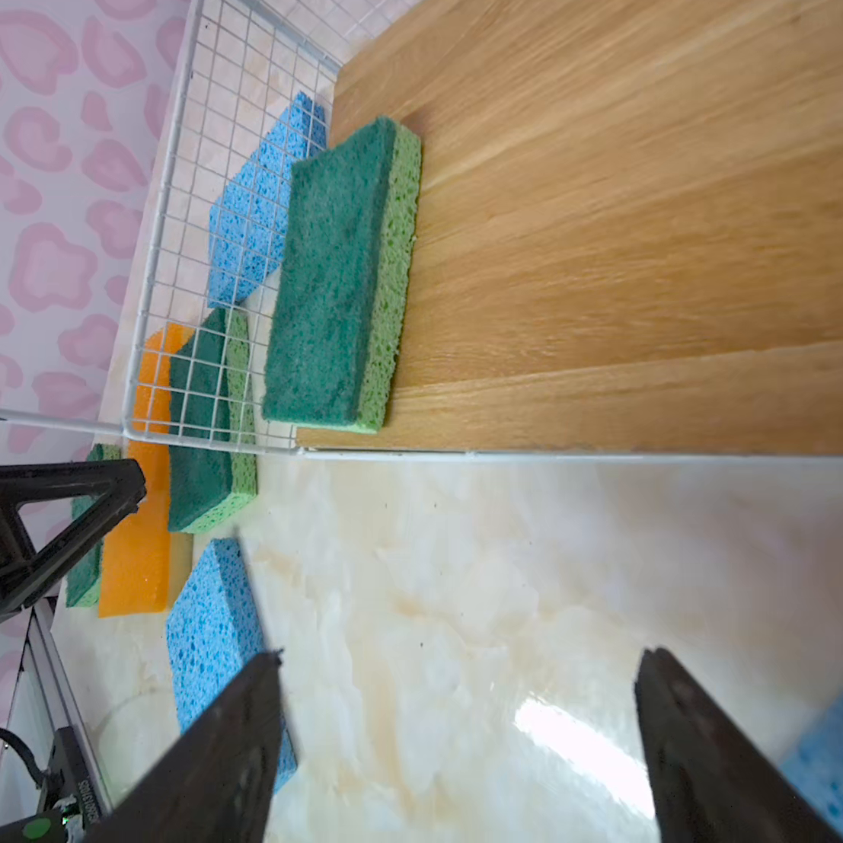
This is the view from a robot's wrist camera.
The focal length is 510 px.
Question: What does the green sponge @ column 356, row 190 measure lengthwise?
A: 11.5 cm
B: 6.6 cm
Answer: A

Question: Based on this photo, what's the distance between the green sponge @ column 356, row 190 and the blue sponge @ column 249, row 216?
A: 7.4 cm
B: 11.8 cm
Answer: B

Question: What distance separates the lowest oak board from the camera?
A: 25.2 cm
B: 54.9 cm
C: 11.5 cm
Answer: C

